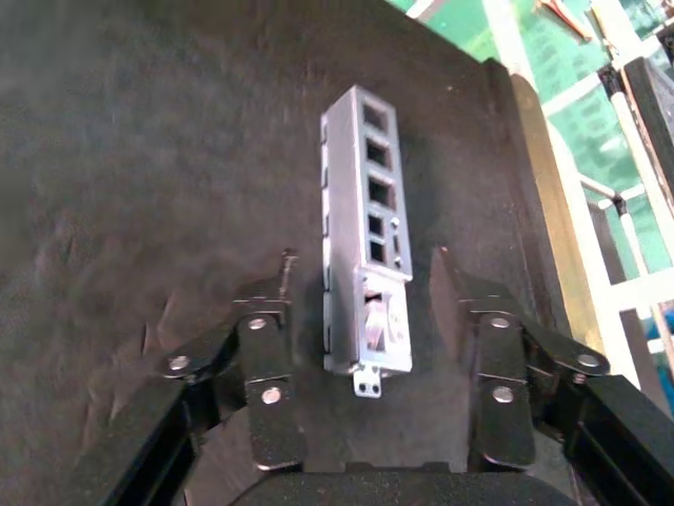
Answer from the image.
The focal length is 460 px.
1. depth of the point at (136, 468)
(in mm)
80
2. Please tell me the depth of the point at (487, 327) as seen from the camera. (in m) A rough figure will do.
0.12
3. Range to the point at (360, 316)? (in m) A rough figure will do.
0.17
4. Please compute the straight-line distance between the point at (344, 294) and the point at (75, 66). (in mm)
123
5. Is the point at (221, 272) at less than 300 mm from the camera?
Yes.
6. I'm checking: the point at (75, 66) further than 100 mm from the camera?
Yes.
